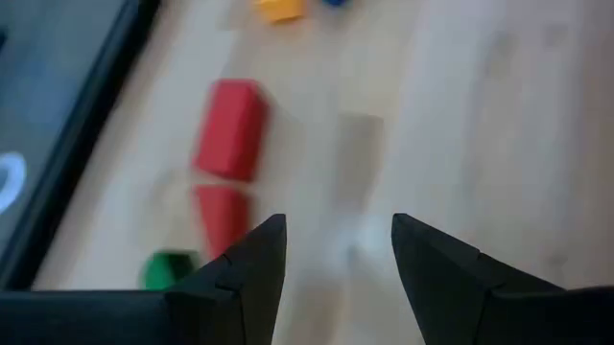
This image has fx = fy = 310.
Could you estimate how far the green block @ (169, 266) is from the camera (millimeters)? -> 174
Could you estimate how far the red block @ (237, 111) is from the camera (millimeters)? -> 191
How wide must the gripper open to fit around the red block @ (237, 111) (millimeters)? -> 36
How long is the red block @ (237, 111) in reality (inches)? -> 2.5
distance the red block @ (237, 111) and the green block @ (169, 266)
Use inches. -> 3.9
